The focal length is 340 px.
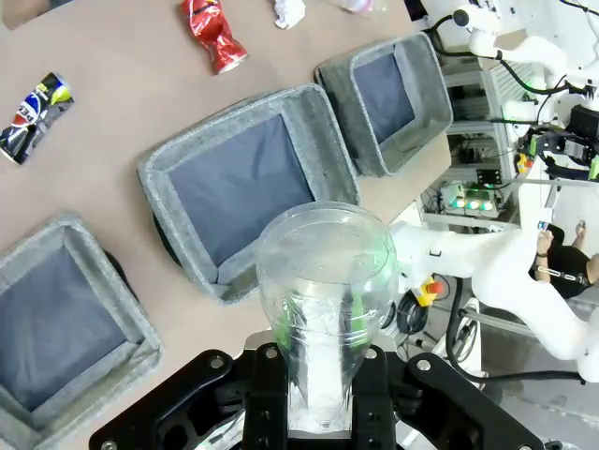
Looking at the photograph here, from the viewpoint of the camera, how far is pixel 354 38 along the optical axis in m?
0.622

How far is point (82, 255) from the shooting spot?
0.359 metres

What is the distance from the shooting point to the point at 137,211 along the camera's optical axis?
1.334 ft

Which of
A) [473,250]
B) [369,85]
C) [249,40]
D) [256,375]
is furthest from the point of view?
[473,250]

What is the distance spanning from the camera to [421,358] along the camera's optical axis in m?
0.107

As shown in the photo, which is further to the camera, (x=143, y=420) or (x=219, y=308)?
(x=219, y=308)

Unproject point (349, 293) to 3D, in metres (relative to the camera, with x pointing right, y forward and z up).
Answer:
(0.013, 0.094, -0.018)

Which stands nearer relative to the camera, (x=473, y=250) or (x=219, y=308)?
(x=219, y=308)

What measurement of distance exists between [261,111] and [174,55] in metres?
0.159

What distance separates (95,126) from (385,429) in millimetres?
447

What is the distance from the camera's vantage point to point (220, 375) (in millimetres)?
98

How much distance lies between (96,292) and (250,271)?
21.9 cm

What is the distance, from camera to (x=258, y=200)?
50.7cm

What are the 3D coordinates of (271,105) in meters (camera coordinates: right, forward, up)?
(-0.049, 0.505, 0.193)

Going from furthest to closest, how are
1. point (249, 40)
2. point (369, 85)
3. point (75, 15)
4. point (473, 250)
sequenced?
point (473, 250)
point (369, 85)
point (249, 40)
point (75, 15)

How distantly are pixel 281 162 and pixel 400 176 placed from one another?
12.02 inches

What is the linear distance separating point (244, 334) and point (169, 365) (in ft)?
0.414

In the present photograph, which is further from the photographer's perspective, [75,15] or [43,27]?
[75,15]

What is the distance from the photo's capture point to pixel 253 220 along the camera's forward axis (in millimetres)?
502

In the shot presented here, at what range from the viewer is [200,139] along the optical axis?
450 mm

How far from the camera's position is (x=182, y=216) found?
1.424 ft

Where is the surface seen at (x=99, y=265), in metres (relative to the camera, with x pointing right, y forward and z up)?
(-0.244, 0.356, -0.043)

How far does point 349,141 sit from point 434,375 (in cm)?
54.4
